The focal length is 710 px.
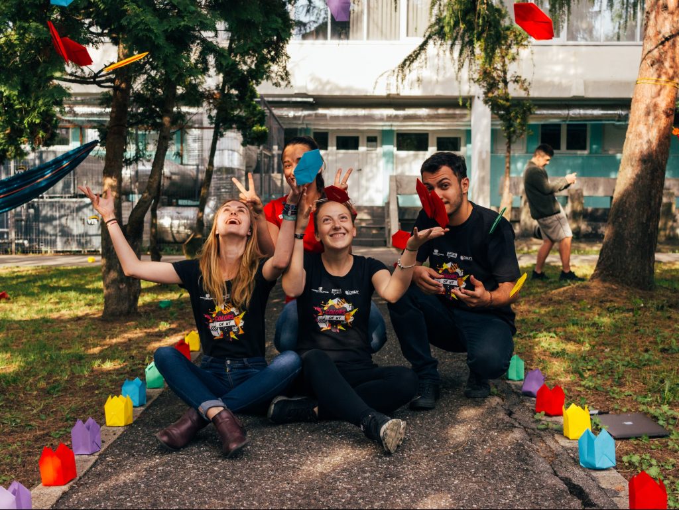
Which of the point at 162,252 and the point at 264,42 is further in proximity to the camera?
the point at 162,252

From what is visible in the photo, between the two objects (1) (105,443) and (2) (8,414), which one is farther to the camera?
(2) (8,414)

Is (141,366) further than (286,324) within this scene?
Yes

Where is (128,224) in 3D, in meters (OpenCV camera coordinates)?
(-2.05, -0.29, 6.86)

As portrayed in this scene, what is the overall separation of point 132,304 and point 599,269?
489 centimetres

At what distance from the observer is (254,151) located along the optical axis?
41.3ft

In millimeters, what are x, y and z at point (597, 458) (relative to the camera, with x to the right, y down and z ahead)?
(1137, 897, 3119)

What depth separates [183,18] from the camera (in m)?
5.20

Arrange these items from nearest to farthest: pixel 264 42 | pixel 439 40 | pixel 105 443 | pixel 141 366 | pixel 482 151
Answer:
pixel 105 443
pixel 141 366
pixel 264 42
pixel 439 40
pixel 482 151

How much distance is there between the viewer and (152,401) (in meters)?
4.36

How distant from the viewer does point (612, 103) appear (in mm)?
18516

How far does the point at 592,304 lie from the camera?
7.00 m

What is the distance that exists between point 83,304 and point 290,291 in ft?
16.5

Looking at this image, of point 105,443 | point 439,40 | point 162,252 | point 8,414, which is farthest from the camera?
point 162,252

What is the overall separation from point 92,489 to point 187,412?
2.08 ft

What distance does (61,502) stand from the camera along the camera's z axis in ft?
9.29

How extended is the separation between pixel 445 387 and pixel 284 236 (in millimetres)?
1625

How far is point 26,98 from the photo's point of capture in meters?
5.58

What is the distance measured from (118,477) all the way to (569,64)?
17564 mm

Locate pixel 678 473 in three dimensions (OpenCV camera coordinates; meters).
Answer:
(1.54, 0.99, 3.21)

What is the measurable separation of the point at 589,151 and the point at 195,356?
17039 mm

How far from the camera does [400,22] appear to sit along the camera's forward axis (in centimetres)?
1828

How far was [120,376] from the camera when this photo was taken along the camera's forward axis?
5.04 m
